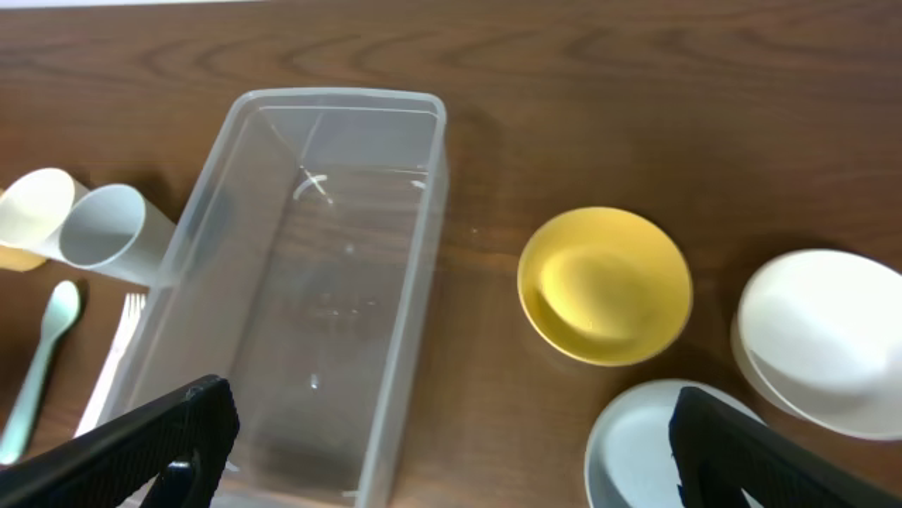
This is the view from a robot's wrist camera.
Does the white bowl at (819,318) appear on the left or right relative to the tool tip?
right
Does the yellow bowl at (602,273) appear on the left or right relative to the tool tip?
right
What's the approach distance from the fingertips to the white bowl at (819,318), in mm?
214 millimetres
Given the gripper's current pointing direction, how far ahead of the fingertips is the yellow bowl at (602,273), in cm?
26.2 centimetres
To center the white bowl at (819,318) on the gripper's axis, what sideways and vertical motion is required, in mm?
right 273 millimetres / down 112 millimetres
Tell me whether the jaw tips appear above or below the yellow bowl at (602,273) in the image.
below
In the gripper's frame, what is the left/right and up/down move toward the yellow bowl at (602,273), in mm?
right 125 millimetres / down 99 millimetres
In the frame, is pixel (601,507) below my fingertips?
yes
